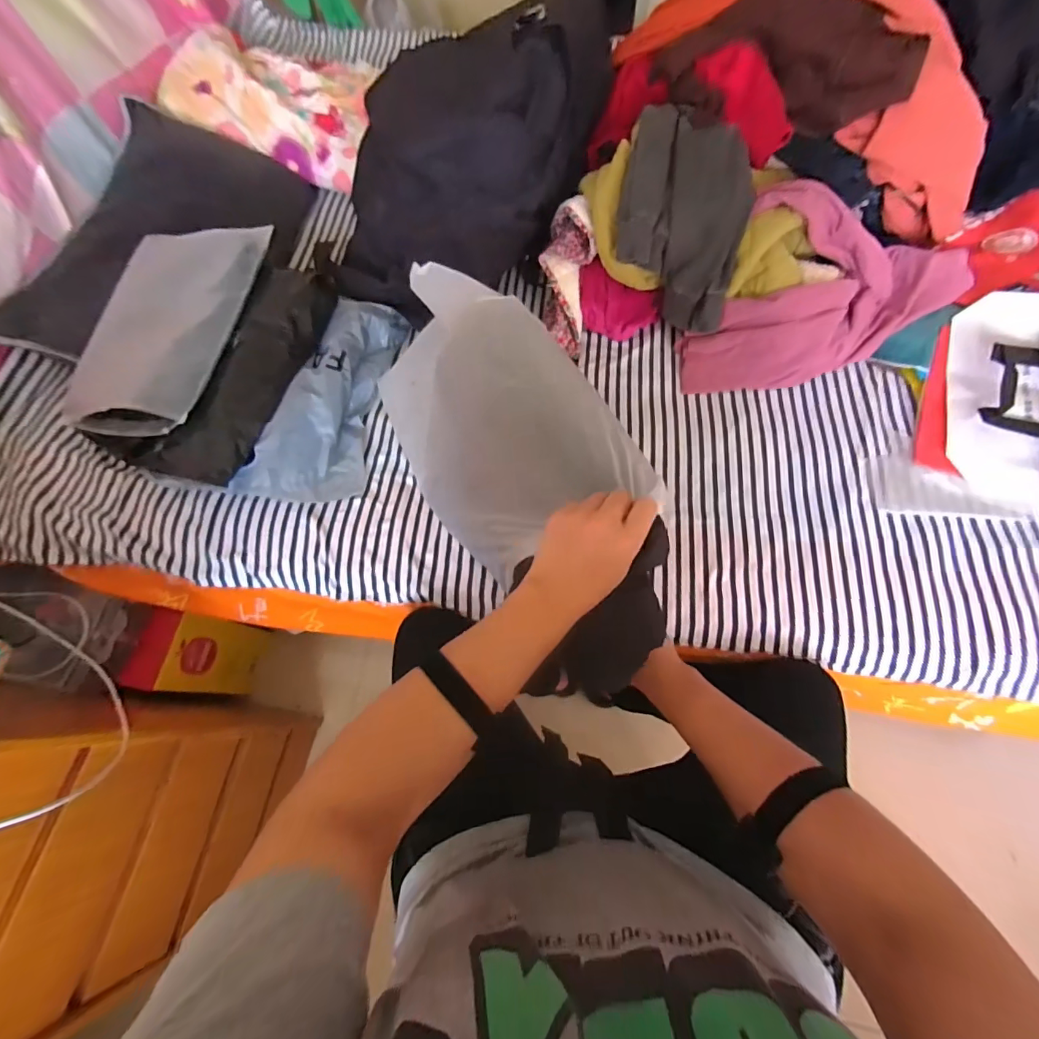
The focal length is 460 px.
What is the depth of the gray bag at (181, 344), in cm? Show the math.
Opposite edges: (214, 229), (109, 436)
Actual span: about 38.7 cm
Span in pixels = sqrt((214 - 109)^2 + (436 - 229)^2) = 232 px
Distance = focal length * actual span / span in pixels = 460 * 38.7 / 232 = 76.7 cm
